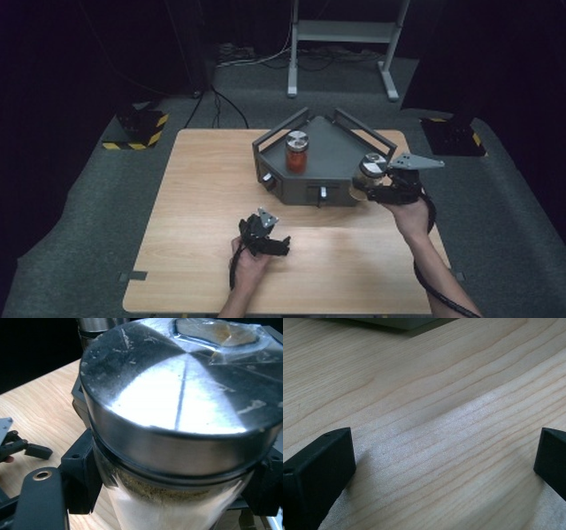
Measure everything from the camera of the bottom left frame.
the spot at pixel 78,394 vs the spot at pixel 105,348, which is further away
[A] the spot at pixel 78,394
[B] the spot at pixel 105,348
[A]
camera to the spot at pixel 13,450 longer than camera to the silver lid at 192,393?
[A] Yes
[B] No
[A]
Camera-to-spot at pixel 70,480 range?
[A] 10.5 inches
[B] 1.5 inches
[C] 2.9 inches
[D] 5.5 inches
[C]
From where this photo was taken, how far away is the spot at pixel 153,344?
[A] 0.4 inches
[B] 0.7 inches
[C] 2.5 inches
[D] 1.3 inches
[C]
